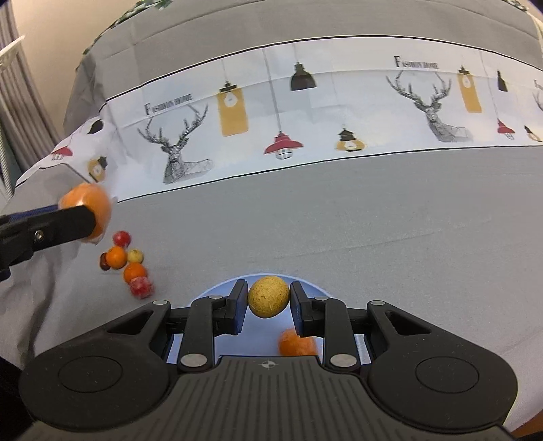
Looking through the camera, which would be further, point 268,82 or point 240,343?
point 268,82

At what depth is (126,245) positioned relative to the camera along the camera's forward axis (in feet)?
1.314

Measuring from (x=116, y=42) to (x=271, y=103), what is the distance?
467 mm

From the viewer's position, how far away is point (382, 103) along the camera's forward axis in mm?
483

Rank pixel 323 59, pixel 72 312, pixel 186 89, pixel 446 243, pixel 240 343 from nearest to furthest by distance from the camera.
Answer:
pixel 240 343, pixel 446 243, pixel 72 312, pixel 323 59, pixel 186 89

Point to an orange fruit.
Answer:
[297,343]

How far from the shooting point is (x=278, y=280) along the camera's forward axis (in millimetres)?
138

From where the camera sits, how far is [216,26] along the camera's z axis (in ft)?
1.471

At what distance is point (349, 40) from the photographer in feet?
1.454

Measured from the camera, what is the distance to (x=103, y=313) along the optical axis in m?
0.308

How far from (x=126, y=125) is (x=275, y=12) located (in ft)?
1.511

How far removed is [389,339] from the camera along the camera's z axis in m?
0.062

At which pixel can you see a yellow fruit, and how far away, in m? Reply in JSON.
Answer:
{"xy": [268, 296], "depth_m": 0.128}

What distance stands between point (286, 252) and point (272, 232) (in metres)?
0.044

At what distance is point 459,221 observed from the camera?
29.7 centimetres

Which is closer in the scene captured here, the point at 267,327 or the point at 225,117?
the point at 267,327

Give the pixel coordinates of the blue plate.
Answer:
(217, 288)

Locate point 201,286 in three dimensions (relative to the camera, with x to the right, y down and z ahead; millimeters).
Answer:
(-87, 77, 319)

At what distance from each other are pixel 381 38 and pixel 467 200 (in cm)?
41.7

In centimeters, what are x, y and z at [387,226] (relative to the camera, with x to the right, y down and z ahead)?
(16.4, -0.1, 32.5)
